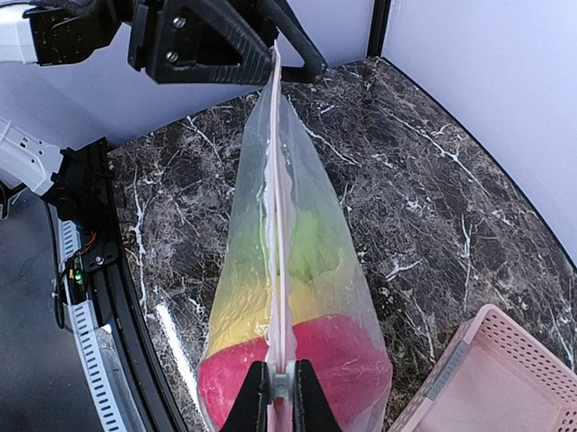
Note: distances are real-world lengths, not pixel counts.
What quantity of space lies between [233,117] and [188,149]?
114mm

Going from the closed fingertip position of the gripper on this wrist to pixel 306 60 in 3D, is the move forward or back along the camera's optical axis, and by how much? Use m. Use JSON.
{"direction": "forward", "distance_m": 0.076}

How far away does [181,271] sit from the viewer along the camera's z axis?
1.446 ft

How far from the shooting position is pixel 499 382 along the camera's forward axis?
32.9 centimetres

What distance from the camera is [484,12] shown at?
0.405 m

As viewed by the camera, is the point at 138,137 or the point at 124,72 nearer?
the point at 124,72

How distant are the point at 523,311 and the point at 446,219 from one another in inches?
8.29

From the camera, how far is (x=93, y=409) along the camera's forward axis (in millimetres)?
331

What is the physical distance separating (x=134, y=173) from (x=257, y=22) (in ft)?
1.464

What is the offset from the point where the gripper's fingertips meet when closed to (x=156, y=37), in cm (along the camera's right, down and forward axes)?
(-7.0, -15.2, 5.0)

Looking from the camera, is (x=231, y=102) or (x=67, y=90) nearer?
(x=67, y=90)

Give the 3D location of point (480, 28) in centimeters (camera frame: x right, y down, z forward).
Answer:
(38.8, -36.6, 43.4)

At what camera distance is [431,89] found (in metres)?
0.636

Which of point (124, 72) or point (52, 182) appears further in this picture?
point (124, 72)

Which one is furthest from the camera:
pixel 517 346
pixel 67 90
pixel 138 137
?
pixel 138 137

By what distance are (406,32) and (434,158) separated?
0.348m

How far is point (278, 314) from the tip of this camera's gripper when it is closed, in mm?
20

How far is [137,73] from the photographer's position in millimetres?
516

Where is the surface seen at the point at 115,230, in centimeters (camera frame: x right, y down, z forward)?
(-28.1, 2.4, 47.8)

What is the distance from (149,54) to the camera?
0.157 metres

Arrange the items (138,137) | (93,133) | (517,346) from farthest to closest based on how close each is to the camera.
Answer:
1. (138,137)
2. (93,133)
3. (517,346)

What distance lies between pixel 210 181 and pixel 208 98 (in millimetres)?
243

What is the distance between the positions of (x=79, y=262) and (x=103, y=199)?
0.125 meters

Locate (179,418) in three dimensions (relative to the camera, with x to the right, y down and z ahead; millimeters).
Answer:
(-133, 267, 335)

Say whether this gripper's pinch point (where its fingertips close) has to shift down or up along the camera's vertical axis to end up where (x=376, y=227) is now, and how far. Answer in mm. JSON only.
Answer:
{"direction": "up", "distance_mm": 35}

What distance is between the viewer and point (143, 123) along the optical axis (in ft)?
2.022

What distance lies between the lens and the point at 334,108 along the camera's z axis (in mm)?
601
